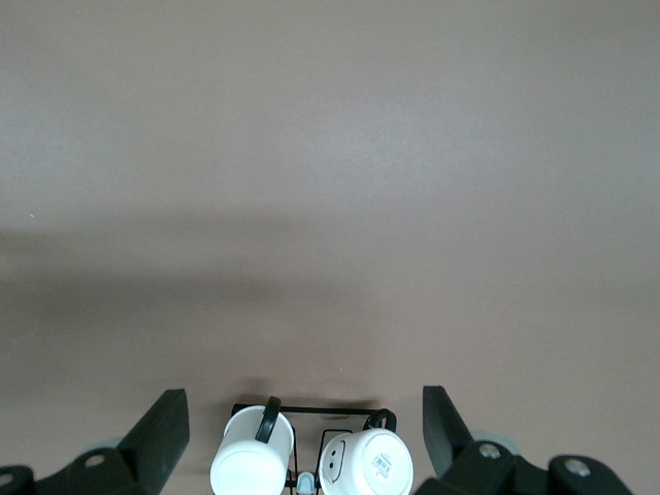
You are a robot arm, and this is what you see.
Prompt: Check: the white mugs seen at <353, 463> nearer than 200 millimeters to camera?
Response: No

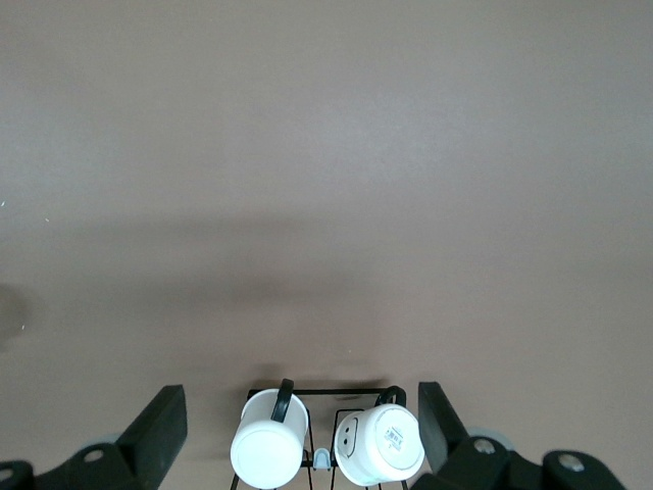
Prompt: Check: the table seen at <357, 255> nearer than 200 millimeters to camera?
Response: No

